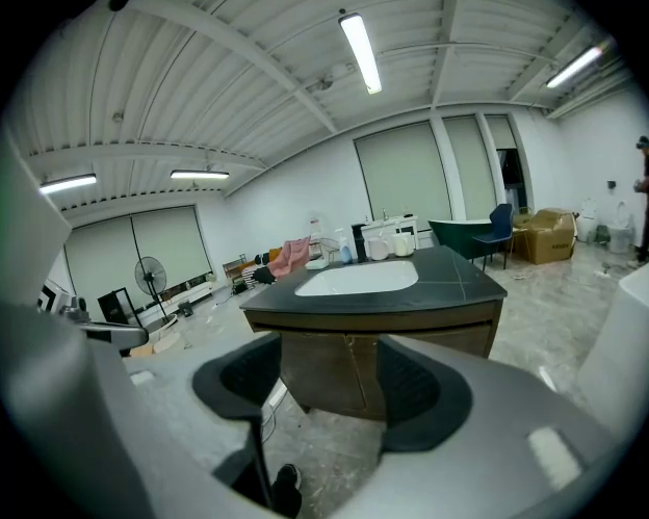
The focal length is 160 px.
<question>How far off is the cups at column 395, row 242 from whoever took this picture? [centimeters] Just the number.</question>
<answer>64.4</answer>
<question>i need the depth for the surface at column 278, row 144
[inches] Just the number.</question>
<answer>112.6</answer>
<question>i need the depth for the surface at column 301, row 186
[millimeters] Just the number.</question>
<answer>3427</answer>
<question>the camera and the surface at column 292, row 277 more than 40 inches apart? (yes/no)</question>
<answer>No</answer>
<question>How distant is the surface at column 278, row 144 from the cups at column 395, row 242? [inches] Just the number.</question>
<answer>138.8</answer>
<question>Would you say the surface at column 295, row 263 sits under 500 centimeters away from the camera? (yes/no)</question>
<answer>Yes</answer>
